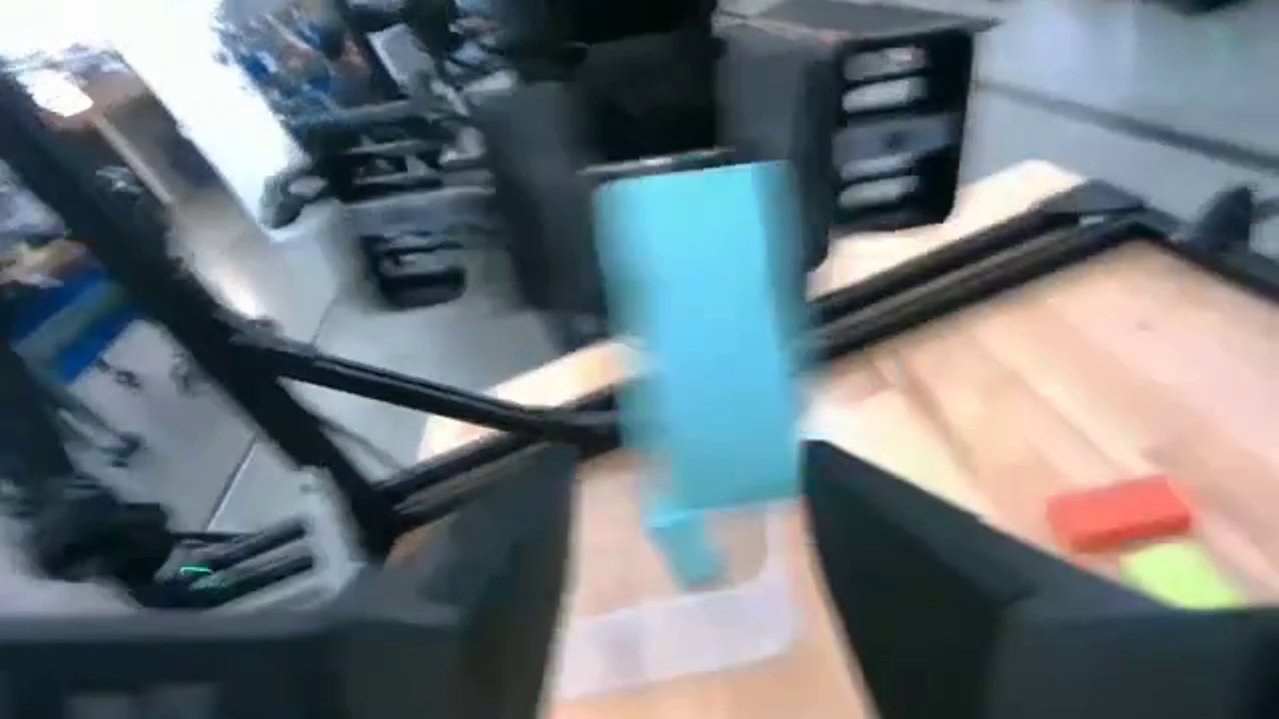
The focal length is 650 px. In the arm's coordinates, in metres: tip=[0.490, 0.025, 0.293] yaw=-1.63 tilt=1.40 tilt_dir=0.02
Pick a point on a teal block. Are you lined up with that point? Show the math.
Teal block: pixel (700, 228)
Where the gripper would land if lowered straight down: (708, 480)
Offset right in the image ~ 0.014 m
Offset up in the image ~ 0.020 m
Image right, in the arm's axes = (cos(yaw), sin(yaw)) = (cos(-1.63), sin(-1.63)) = (-0.059, -0.998)
Image up, in the arm's axes = (-sin(yaw), cos(yaw)) = (0.998, -0.059)
Move = offset right * image right + offset up * image up = 0.014 * (-0.059, -0.998) + 0.020 * (0.998, -0.059) = (0.019, -0.015) m
New position = tip + move = (0.490, 0.025) + (0.019, -0.015) = (0.509, 0.010) m
Length of the move = sqrt(0.019**2 + (-0.015)**2) = 0.024 m
Lined up (within 0.02 m)? 0.024 >= 0.02, so no
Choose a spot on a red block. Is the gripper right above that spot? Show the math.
Red block: pixel (1104, 518)
Where the gripper would land if lowered straight down: (708, 480)
Offset right in the image ~ 0.148 m
Offset up in the image ~ 0.174 m, ignoring height (the point only appears below the landing spot because of the viewpoint)
Image right, in the arm's axes = (cos(yaw), sin(yaw)) = (cos(-1.63), sin(-1.63)) = (-0.059, -0.998)
Image up, in the arm's axes = (-sin(yaw), cos(yaw)) = (0.998, -0.059)
Move = offset right * image right + offset up * image up = 0.148 * (-0.059, -0.998) + 0.174 * (0.998, -0.059) = (0.165, -0.158) m
New position = tip + move = (0.490, 0.025) + (0.165, -0.158) = (0.655, -0.133) m
Length of the move = sqrt(0.165**2 + (-0.158)**2) = 0.228 m
Lined up (within 0.02 m)? 0.228 >= 0.02, so no
